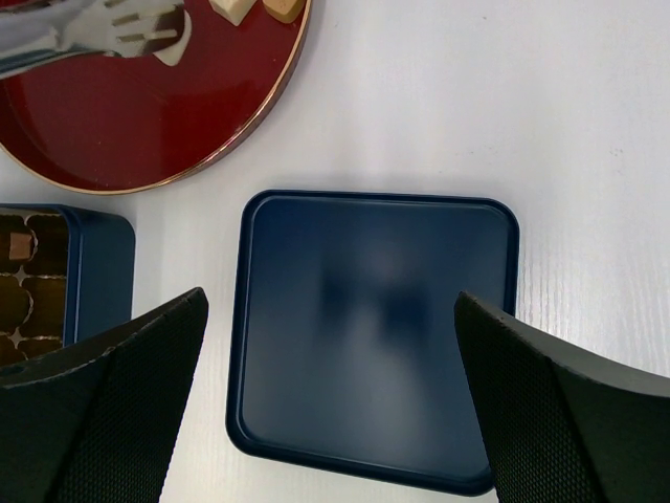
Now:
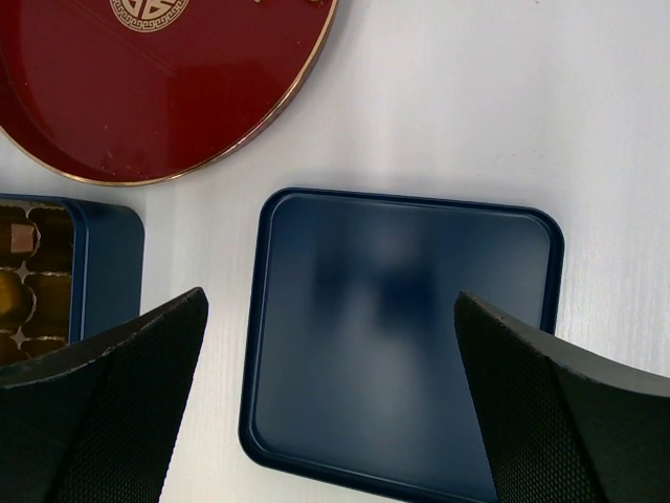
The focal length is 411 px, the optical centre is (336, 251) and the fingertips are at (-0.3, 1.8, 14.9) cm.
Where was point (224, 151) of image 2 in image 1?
[208, 157]
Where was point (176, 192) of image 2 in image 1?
[164, 198]
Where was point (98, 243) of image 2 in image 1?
[92, 249]
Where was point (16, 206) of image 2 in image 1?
[15, 215]
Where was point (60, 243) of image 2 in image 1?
[56, 249]
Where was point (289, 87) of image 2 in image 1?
[267, 94]
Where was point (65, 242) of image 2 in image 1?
[61, 248]
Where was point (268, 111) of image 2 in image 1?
[248, 118]
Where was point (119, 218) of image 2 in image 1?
[111, 225]
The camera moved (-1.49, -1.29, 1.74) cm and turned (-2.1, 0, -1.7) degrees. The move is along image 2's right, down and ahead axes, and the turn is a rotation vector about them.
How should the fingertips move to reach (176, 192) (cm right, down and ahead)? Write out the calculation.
Match in image 1: (164, 198)
Lens distortion: small, but there's too little parallax to triangulate reliably
Depth ≈ 29.4 cm
Right of the camera = (x - centre x) × depth / focal length = (176 - 336) × 29.4 / 411 = -11.4 cm
Down from the camera = (y - centre y) × depth / focal length = (192 - 251) × 29.4 / 411 = -4.2 cm
Offset = (right, down, depth) - fingertips = (-11.4, -4.2, 29.4) - (-0.3, 1.8, 14.9) = (-11.1, -6.0, 14.5) cm
Is that point where the fingertips would close? no
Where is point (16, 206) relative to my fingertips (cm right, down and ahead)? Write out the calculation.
Match in image 1: (15, 215)
Lens distortion: small
Corrected for the turn = (15, 215) rotated by (2.1, 0, 1.7) degrees = (15, 190)
Shift in y = 190 - 206 = -16 px
Pixels from centre = 190 - 251 = -61 px
Depth = (focal length × move down - pixels from centre × move ahead) / shift = (411 × (-1.29) - (-61) × 1.74) / (-16) = (-530.19 - (-106.14)) / (-16) = -424.05 / (-16) = 26.5 cm
Right of the camera ≈ -20.9 cm
Down from the camera ≈ -2.9 cm
Offset = (right, down, depth) - fingertips = (-20.9, -2.9, 26.5) - (-0.3, 1.8, 14.9) = (-20.6, -4.7, 11.6) cm
Is that point where the fingertips would close? no
